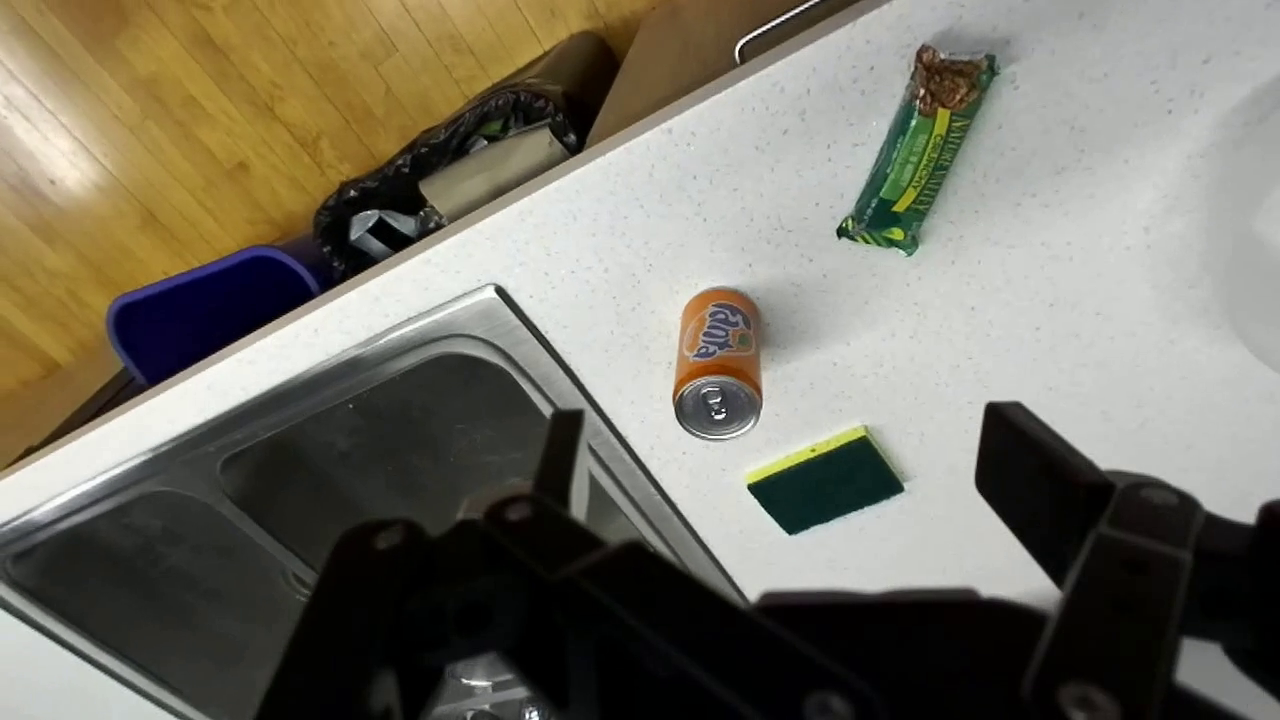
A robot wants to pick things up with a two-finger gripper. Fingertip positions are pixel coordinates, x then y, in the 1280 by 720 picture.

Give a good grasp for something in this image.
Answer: [[865, 138], [957, 165]]

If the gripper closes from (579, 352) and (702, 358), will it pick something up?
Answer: No

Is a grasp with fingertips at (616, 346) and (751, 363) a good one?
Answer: No

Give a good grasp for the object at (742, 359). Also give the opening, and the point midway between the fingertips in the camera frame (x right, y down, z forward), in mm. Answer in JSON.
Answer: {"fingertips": [[660, 376], [775, 380]], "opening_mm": 75, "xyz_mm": [47, 18, 479]}

